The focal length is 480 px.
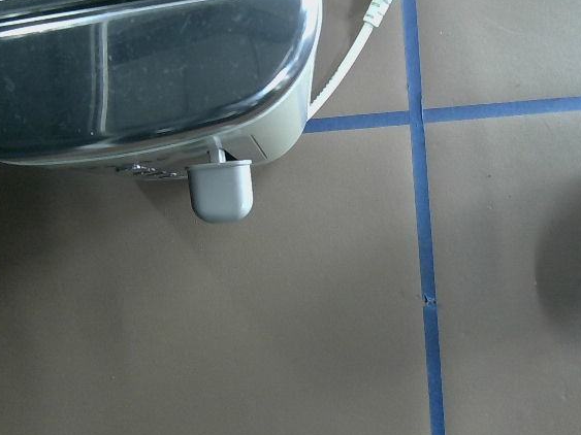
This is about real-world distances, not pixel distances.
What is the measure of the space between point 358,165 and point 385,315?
111mm

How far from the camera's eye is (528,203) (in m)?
0.34

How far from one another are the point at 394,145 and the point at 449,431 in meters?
0.21

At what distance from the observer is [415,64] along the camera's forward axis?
34.0 centimetres

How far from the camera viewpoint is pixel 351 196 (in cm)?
34.6

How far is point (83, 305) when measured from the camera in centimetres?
35.5

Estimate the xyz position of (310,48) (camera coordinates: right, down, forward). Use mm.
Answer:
(7, -58, 165)

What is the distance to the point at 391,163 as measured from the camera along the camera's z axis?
1.130ft

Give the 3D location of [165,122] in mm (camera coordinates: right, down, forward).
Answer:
(-42, -32, 160)

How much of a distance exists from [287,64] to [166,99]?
42mm

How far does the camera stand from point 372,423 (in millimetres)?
354

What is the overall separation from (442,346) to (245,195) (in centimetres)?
21.9

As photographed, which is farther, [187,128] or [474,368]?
[474,368]

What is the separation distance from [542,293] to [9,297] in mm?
390

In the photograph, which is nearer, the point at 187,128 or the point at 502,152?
the point at 187,128

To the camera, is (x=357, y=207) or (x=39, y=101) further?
(x=357, y=207)

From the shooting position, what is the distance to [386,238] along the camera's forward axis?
347 mm

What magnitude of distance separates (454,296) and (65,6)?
29.9 cm

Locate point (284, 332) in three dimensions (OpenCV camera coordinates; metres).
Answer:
(-0.005, 0.084, 0.353)

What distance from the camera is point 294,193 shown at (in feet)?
1.14

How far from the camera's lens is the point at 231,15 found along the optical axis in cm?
15.6
